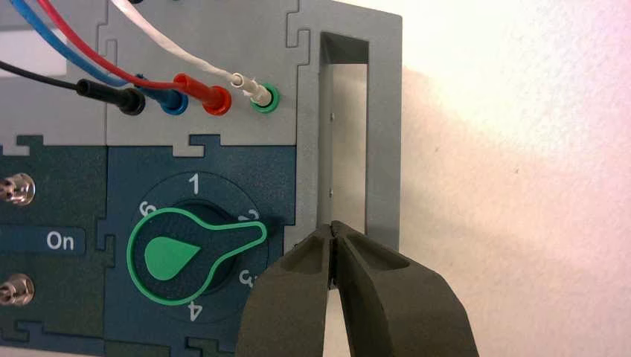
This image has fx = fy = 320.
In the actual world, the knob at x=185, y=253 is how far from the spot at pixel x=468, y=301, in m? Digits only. 0.188
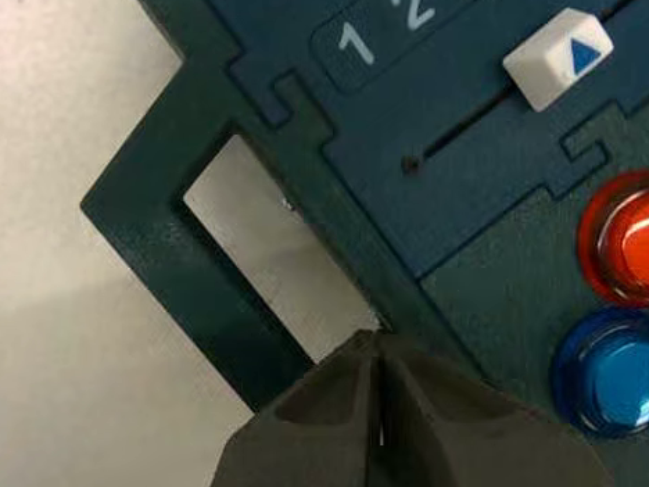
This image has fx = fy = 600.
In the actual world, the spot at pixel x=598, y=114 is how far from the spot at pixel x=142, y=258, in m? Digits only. 0.106
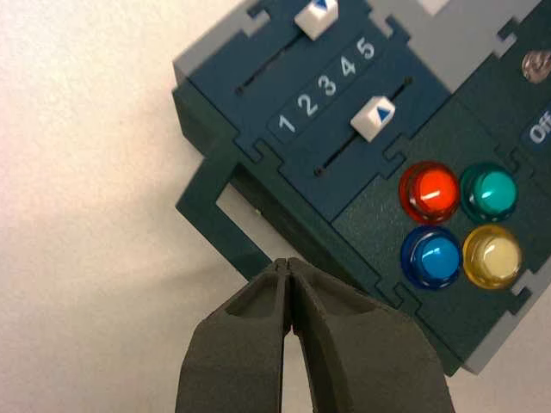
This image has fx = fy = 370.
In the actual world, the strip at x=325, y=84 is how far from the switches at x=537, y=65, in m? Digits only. 0.124
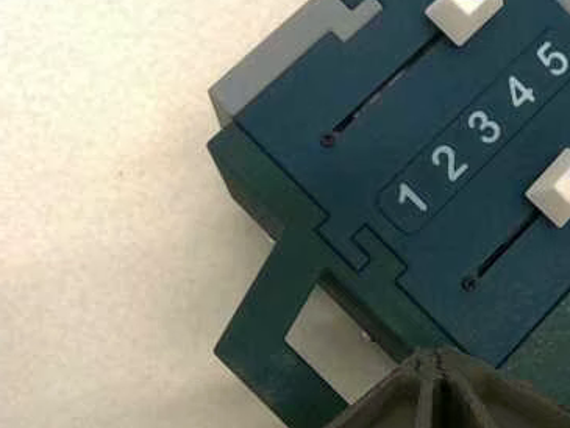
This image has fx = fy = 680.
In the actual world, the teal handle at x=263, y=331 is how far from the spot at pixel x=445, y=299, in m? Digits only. 0.050
